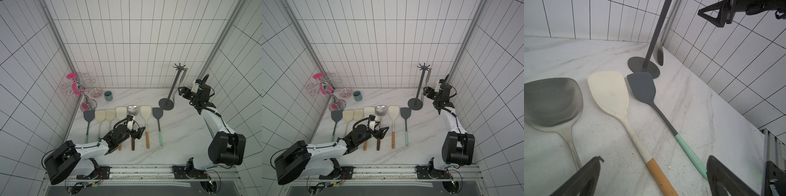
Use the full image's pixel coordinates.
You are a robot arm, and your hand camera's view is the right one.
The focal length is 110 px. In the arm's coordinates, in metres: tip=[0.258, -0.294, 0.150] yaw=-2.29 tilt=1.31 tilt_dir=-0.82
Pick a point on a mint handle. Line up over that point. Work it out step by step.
Mint handle: pixel (692, 157)
Spot straight below the gripper: (619, 191)
Error right in the image ≈ 0.157 m
Error up in the image ≈ 0.068 m
Image right, in the arm's axes = (cos(yaw), sin(yaw)) = (cos(-2.29), sin(-2.29)) = (-0.659, -0.752)
Image up, in the arm's axes = (-sin(yaw), cos(yaw)) = (0.752, -0.659)
Move = error right · image right + error up · image up = 0.157 · (-0.659, -0.752) + 0.068 · (0.752, -0.659) = (-0.052, -0.163) m
New position = tip + move = (0.258, -0.294) + (-0.052, -0.163) = (0.206, -0.457) m
Distance to move = √((-0.052)² + (-0.163)²) = 0.171 m
Lined up before the move (within 0.02 m)? 0.171 ≥ 0.02, so no
